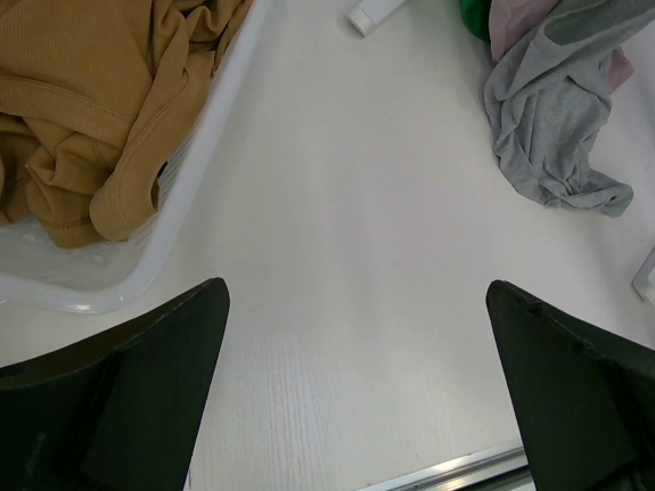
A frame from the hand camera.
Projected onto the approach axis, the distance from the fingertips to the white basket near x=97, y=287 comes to 2 inches.
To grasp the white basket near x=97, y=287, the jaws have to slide left.
